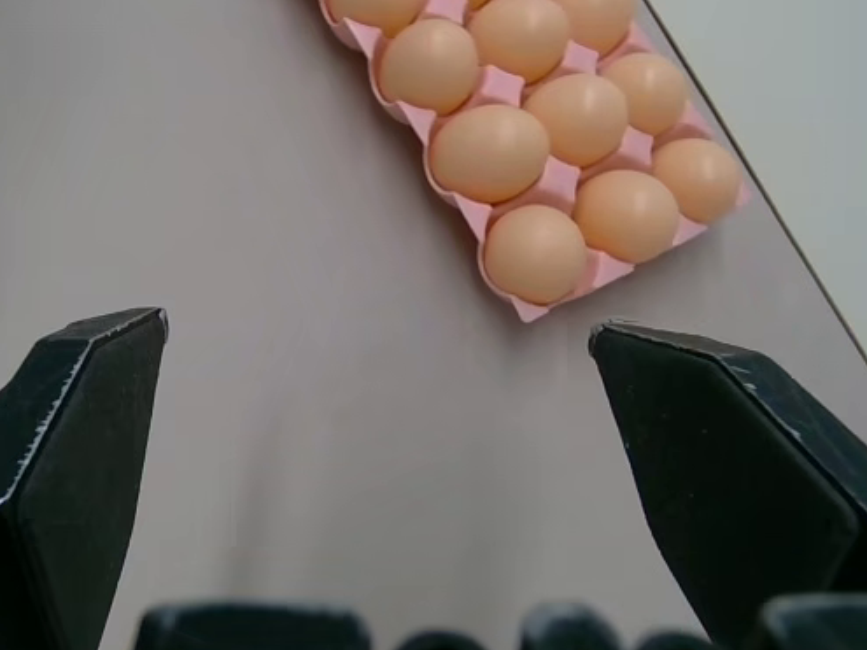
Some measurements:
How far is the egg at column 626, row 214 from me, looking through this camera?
27.4 centimetres.

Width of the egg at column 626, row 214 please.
4.0 centimetres.

